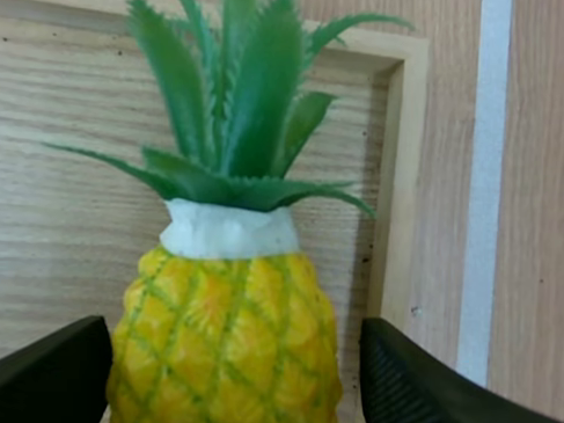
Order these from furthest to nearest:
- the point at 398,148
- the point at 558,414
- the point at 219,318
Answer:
1. the point at 558,414
2. the point at 398,148
3. the point at 219,318

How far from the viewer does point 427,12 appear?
168 millimetres

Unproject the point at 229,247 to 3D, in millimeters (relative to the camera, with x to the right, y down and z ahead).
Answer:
(-11, 8, 95)

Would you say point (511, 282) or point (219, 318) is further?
point (511, 282)

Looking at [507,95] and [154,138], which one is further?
[507,95]

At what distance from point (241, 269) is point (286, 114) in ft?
0.11

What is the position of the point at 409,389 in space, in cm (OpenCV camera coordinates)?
(2.4, 3.3, 8.2)

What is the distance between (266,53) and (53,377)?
77 millimetres

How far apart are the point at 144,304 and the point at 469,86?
0.461 feet

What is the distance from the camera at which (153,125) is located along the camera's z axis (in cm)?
14.8

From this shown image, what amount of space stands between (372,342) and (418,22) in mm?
122

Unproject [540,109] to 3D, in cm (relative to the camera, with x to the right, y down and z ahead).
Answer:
(9.9, -3.9, 17.0)

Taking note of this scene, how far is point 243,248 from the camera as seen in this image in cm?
9.5

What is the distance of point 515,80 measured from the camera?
0.557ft

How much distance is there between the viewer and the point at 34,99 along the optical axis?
0.14 meters

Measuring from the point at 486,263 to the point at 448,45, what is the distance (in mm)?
83

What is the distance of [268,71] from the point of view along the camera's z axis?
0.290ft

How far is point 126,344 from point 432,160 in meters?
0.12

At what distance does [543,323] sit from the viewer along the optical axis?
0.17 meters

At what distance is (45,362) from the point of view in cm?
8.7

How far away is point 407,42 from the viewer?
142 mm

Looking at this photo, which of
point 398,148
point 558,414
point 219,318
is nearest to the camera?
point 219,318
